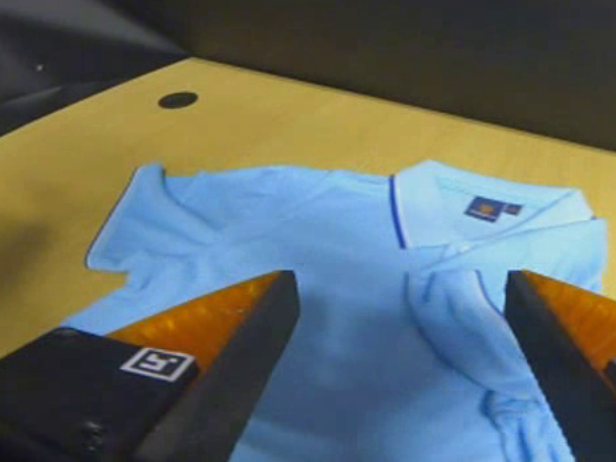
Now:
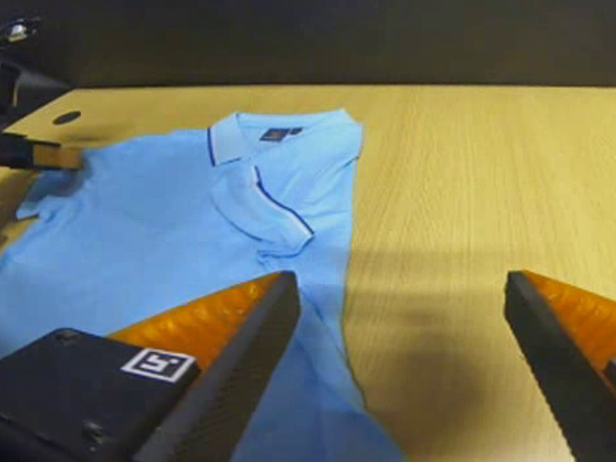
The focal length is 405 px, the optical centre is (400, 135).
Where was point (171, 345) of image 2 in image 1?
on the gripper
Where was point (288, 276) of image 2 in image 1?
on the gripper
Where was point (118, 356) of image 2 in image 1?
on the gripper
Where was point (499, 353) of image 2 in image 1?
out of view
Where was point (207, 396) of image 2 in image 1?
on the gripper
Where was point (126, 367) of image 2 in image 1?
on the gripper
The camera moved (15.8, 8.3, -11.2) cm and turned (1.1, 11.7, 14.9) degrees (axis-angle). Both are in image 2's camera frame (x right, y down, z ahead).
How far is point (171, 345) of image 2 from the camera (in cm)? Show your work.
In image 1: it moves with the camera, so can't triangulate
Estimated depth ≈ 8.0 cm
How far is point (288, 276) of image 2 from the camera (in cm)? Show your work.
In image 1: it moves with the camera, so can't triangulate
Estimated depth ≈ 14.2 cm
